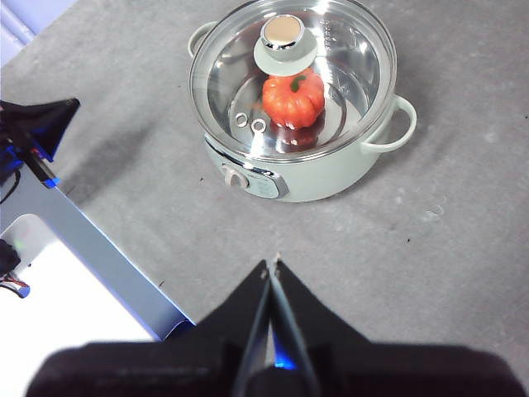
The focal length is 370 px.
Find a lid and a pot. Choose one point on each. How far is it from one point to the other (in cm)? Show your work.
Lid: pixel (289, 83), depth ~ 45.6 cm
Pot: pixel (331, 179), depth ~ 43.9 cm
Gap across the image ~ 12.7 cm
Depth gap = 45.6 - 43.9 = 1.7 cm
Total distance = sqrt(gap across the image**2 + depth gap**2) = sqrt(12.7**2 + 1.7**2) = 12.8 cm
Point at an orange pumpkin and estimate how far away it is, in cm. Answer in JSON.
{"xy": [293, 99], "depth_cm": 45.8}
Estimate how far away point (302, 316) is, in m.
0.089
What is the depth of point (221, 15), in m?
0.674
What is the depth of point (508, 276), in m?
0.442
